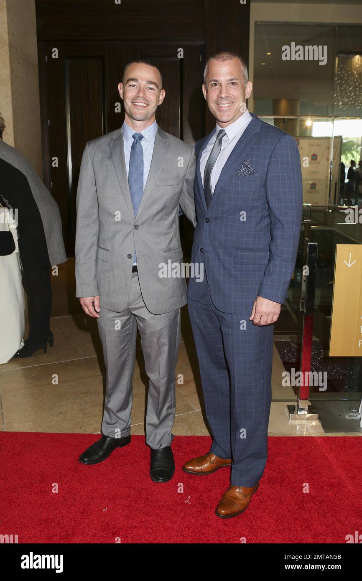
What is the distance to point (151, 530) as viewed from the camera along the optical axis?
2152 millimetres

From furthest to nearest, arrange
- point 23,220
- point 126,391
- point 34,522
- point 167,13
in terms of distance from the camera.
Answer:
point 167,13, point 23,220, point 126,391, point 34,522

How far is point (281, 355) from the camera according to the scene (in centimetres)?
419

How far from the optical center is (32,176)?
3.96 meters

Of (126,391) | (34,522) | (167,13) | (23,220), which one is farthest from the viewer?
(167,13)

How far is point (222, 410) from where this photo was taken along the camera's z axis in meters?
2.48

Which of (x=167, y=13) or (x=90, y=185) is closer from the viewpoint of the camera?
(x=90, y=185)

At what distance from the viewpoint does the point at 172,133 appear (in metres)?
6.85

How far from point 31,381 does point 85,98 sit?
4.44 meters

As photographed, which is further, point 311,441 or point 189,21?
point 189,21

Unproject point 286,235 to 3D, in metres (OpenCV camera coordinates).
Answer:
(0.41, -0.21, 2.02)

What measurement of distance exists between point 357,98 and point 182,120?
3.10 m

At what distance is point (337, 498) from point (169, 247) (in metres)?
1.37

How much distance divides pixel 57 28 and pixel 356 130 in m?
4.75

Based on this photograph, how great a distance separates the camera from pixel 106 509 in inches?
90.4

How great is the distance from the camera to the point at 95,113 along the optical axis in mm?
6918

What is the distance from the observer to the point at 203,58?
6688 mm

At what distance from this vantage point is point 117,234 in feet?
7.61

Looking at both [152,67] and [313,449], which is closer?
[152,67]

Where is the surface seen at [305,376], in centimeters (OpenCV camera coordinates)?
(76, 53, 321)

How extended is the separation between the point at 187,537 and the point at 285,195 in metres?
1.41

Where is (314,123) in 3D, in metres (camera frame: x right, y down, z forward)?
(2.11, -2.63, 8.27)
